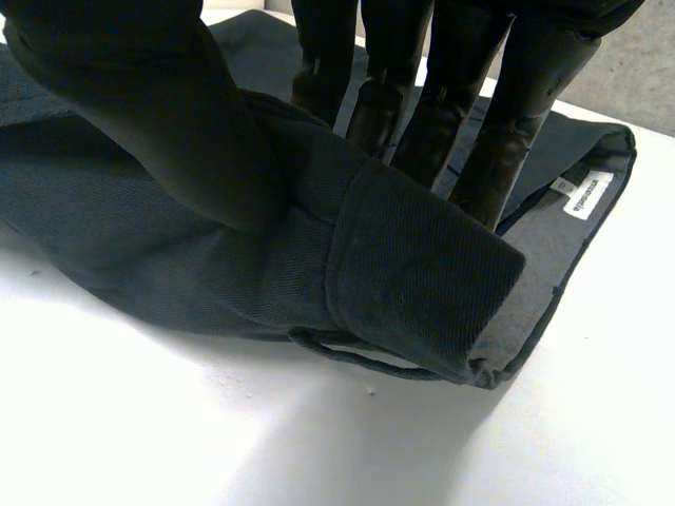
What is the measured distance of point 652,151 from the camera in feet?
1.64

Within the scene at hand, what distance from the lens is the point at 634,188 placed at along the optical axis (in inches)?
17.17

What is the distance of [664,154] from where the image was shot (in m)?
0.50

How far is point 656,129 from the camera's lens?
1.829ft

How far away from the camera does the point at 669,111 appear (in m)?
0.54

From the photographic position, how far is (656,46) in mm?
527
